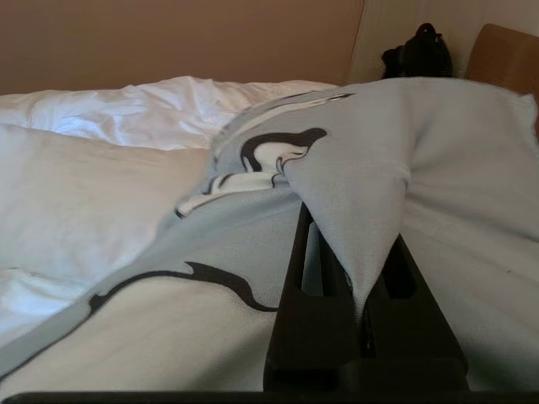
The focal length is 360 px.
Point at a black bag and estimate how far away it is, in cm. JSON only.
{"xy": [418, 58], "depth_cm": 165.2}
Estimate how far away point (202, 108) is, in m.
1.198
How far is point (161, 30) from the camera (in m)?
1.864
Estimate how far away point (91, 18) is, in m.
1.770
